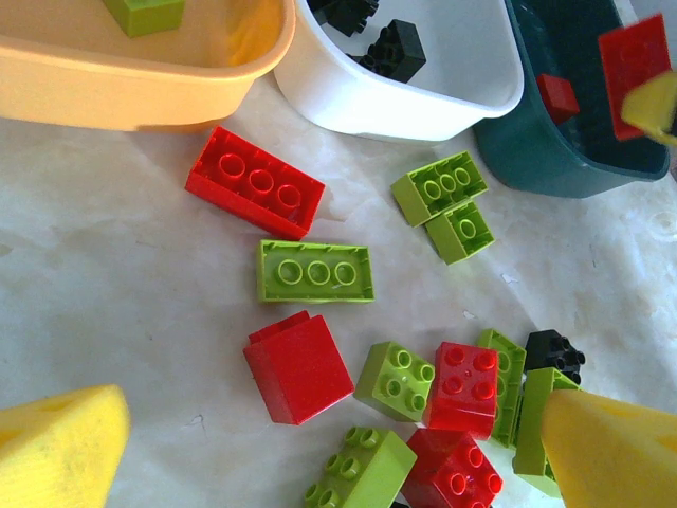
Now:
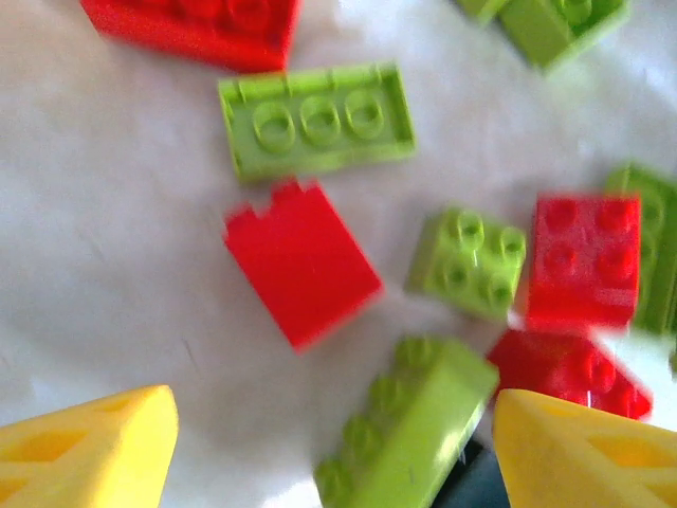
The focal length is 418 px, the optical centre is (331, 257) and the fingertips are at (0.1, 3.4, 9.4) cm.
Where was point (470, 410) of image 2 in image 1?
[400, 478]
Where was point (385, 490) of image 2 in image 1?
out of view
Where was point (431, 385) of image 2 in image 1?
[376, 460]
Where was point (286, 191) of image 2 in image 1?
[299, 314]
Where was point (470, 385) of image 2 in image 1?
[400, 462]
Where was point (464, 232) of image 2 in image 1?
[400, 360]
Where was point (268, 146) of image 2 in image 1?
[283, 281]
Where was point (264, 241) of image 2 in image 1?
[285, 348]
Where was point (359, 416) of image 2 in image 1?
[319, 483]
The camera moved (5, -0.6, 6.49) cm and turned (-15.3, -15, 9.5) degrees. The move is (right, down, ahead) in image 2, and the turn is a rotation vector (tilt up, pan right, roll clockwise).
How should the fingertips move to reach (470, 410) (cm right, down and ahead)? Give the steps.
Same point in image 1: (400, 478)
Lens distortion: small
With the camera's turn undone = (400, 478) rotated by (15.3, 15, -9.5) degrees = (535, 340)
Parallax in y = 340 − 410 = -70 px
Pixels from centre = 340 − 257 = 83 px
Depth = (focal length × move down − pixels from centre × move ahead) / parallax = (418 × (-0.6) − 83 × 6.49) / (-70) = (-250.8 − 538.67) / (-70) = -789.47 / (-70) = 11.3 cm
Right of the camera = (x − centre x) × depth / focal length = (470 − 331) × 11.3 / 418 = 3.8 cm
Down from the camera = (y − centre y) × depth / focal length = (410 − 257) × 11.3 / 418 = 4.1 cm
From the fingertips = (right, down, depth) − fingertips = (3.8, 4.1, 11.3) − (0.1, 3.4, 9.4) = (3.7, 0.7, 1.9) cm
Between the fingers? maybe
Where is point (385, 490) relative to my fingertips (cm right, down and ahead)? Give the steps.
Same point in image 1: out of view, so can't triangulate
Depth by eye ≈ 11.5 cm
Right of the camera = (x − centre x) × depth / focal length = (385 − 331) × 11.5 / 418 = 1.5 cm
Down from the camera = (y − centre y) × depth / focal length = (490 − 257) × 11.5 / 418 = 6.4 cm
From the fingertips = (right, down, depth) − fingertips = (1.5, 6.4, 11.5) − (0.1, 3.4, 9.4) = (1.4, 3.0, 2.1) cm
Between the fingers? no
